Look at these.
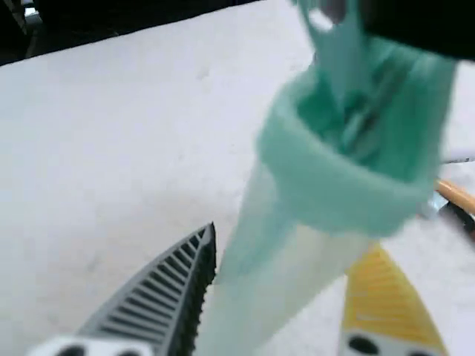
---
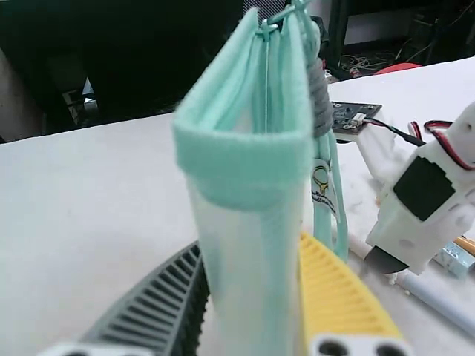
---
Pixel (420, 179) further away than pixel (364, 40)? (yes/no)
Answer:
no
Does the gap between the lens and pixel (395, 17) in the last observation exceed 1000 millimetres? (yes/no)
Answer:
yes
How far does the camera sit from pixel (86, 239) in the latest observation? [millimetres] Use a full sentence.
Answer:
The camera depth at pixel (86, 239) in the latest observation is 339 millimetres.
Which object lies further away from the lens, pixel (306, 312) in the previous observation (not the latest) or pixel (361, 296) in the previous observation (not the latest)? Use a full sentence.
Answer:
For pixel (306, 312) in the previous observation (not the latest) versus pixel (361, 296) in the previous observation (not the latest), the deeper object is pixel (306, 312) in the previous observation (not the latest).
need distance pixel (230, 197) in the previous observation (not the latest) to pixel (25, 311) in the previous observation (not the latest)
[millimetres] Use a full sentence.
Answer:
The actual distance between pixel (230, 197) in the previous observation (not the latest) and pixel (25, 311) in the previous observation (not the latest) is close to 189 millimetres.
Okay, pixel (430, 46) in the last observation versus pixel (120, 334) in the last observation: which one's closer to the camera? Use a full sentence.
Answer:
Between pixel (430, 46) in the last observation and pixel (120, 334) in the last observation, the one closer to the camera is pixel (120, 334) in the last observation.
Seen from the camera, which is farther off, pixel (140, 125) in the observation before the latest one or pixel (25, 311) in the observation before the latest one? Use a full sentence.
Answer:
Seen from the camera, of pixel (140, 125) in the observation before the latest one and pixel (25, 311) in the observation before the latest one the further one is pixel (140, 125) in the observation before the latest one.
